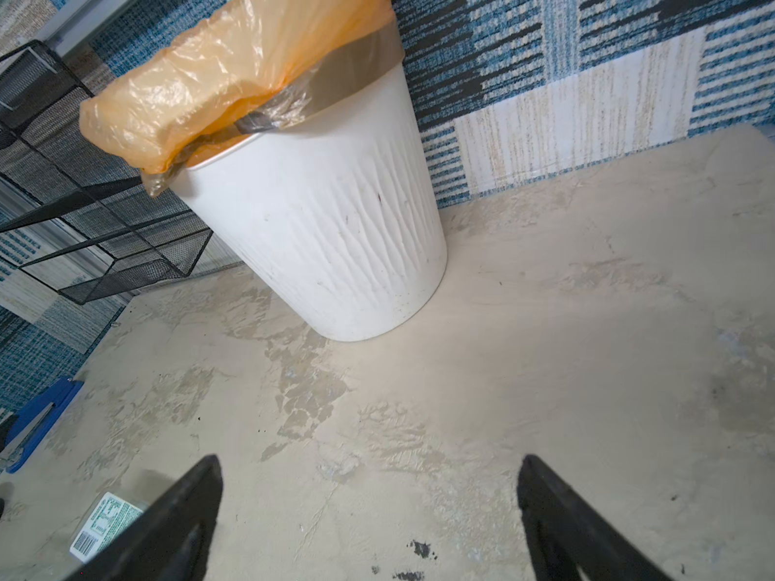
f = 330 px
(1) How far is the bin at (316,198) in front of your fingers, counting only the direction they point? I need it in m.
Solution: 0.201 meters
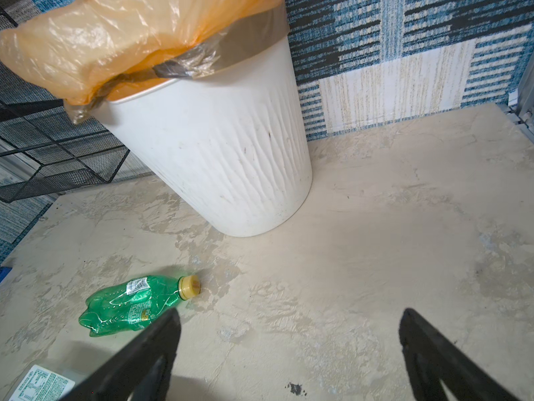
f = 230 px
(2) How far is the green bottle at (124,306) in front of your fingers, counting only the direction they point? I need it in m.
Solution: 0.162 meters
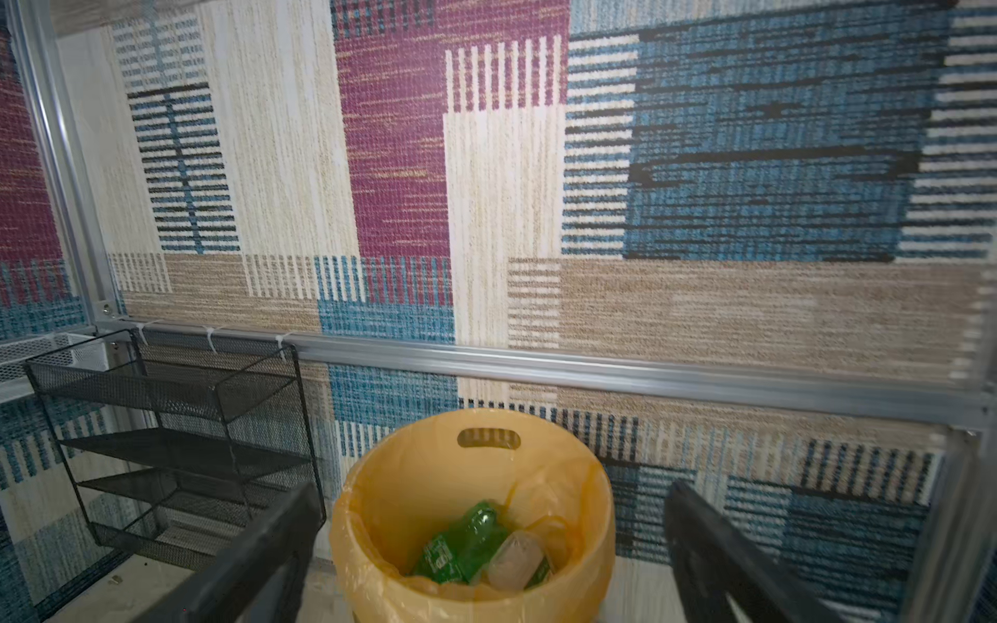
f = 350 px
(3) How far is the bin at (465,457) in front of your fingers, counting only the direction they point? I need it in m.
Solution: 0.291 meters
